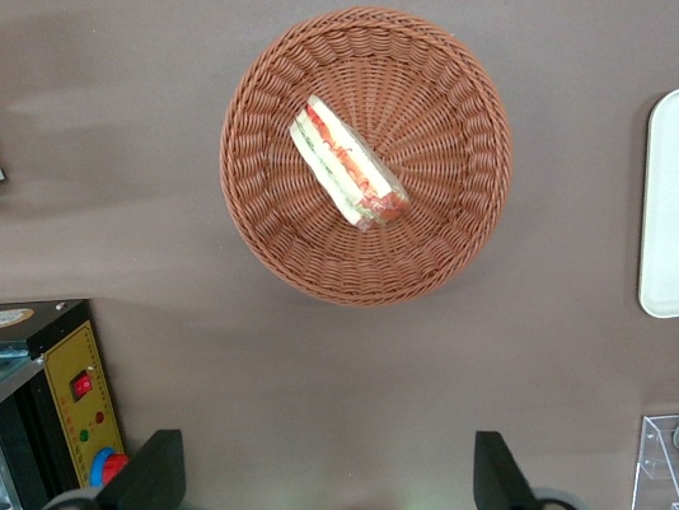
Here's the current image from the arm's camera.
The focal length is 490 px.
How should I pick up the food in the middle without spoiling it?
Grip it gently, without squashing it

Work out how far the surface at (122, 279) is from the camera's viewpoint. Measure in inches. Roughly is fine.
Around 24 inches.

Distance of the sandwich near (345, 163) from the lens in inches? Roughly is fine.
Around 18 inches.

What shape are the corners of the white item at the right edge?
Rounded

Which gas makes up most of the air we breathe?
Nitrogen

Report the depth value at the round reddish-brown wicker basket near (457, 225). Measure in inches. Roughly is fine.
Around 21 inches.

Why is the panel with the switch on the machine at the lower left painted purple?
It isn't purple; it's yellow

